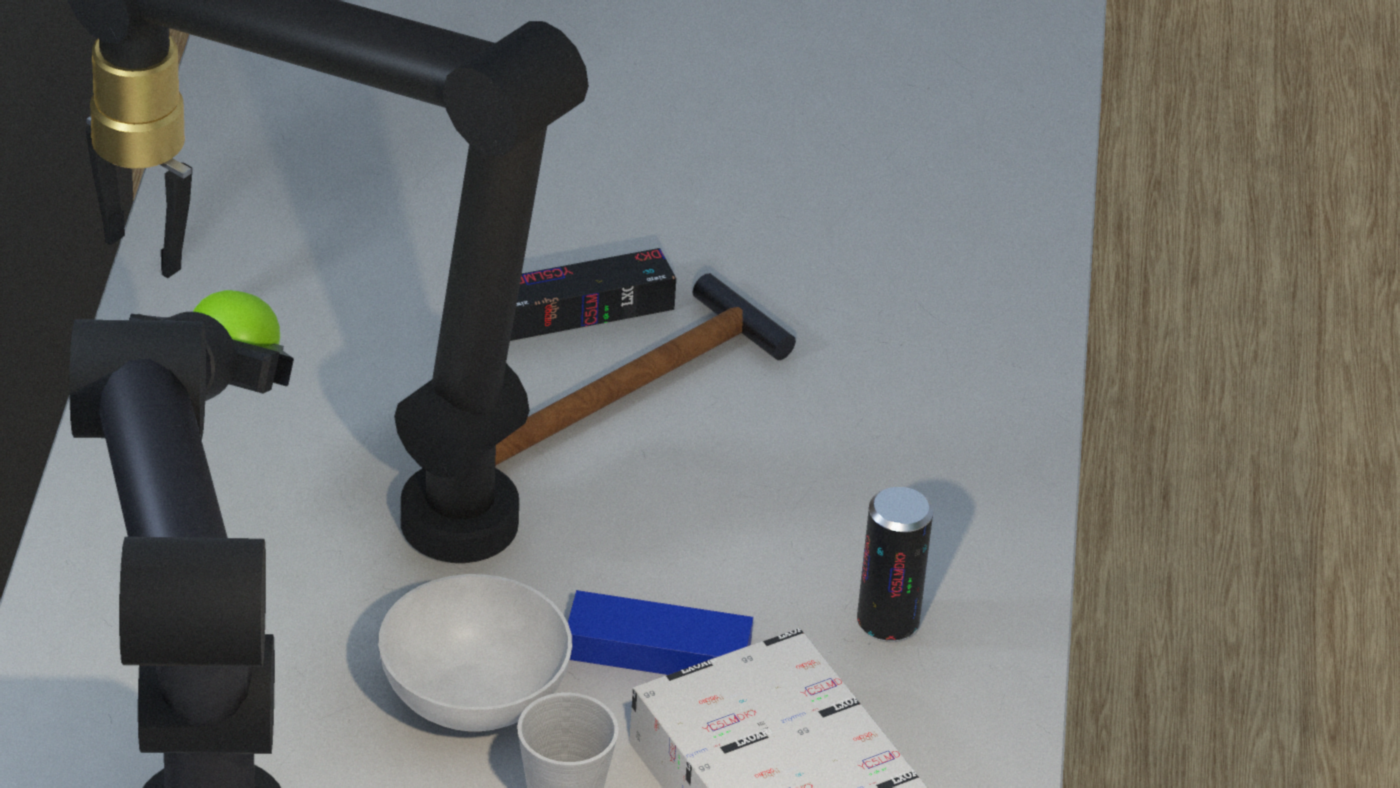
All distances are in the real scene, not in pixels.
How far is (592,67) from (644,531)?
0.66 metres

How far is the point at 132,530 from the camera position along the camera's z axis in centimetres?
307.7

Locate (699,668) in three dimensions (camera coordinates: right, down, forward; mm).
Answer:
(0, 221, 3415)

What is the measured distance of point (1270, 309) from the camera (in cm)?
501.5

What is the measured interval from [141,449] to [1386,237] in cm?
235.8

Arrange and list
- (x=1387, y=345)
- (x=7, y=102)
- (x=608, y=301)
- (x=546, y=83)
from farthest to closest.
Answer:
(x=1387, y=345) > (x=7, y=102) > (x=608, y=301) > (x=546, y=83)

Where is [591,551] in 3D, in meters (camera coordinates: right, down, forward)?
(-0.092, 0.134, 3.606)

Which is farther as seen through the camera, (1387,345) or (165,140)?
(1387,345)

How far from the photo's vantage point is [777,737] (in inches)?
132.36

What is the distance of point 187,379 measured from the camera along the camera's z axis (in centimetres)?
324.7

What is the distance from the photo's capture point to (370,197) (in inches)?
155.54

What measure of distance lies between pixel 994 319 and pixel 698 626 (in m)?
0.52

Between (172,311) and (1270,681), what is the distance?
1362 mm

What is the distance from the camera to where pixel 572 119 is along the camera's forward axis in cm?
405.7

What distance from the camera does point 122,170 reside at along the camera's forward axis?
4.82 meters

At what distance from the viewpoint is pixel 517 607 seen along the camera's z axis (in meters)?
3.49

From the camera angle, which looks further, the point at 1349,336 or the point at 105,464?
the point at 1349,336
